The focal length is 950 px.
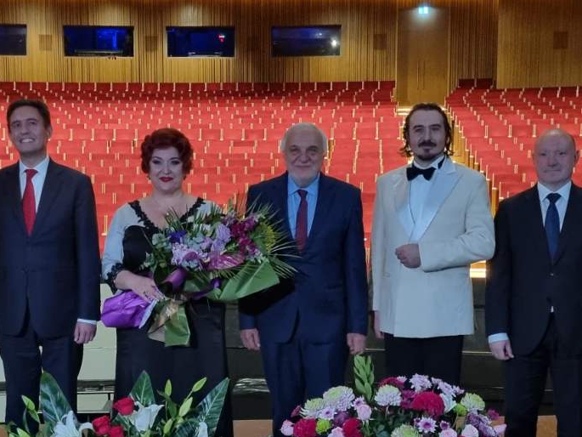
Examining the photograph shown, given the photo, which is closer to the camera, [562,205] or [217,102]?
[562,205]

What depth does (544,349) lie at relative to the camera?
115 inches

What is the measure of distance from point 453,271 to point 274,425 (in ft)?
2.42

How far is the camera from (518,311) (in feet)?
9.59

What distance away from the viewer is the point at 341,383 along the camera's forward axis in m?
2.94

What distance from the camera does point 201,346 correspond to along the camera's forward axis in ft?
8.98

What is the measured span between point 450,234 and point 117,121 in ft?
33.1

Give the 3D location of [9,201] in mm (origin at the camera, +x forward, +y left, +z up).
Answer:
(2915, 864, 50)

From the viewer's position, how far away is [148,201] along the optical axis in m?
2.73

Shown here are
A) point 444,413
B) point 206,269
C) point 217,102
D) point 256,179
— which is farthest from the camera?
point 217,102

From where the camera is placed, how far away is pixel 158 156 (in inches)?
105

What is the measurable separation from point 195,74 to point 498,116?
22.2ft

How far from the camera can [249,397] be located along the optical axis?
17.4 ft

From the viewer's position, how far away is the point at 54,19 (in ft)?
56.1

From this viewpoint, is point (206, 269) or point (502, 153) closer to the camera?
point (206, 269)

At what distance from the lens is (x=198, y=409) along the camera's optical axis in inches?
90.2

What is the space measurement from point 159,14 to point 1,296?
15.0 m

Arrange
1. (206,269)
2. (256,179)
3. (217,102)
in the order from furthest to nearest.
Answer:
(217,102)
(256,179)
(206,269)

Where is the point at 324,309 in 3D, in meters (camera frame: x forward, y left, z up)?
(2.88, -0.10, -0.27)

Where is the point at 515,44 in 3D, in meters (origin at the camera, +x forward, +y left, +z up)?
(16.05, -3.65, 2.81)

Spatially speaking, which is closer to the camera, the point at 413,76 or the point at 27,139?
the point at 27,139

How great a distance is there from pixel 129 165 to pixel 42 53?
339 inches

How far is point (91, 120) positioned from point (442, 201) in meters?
9.97
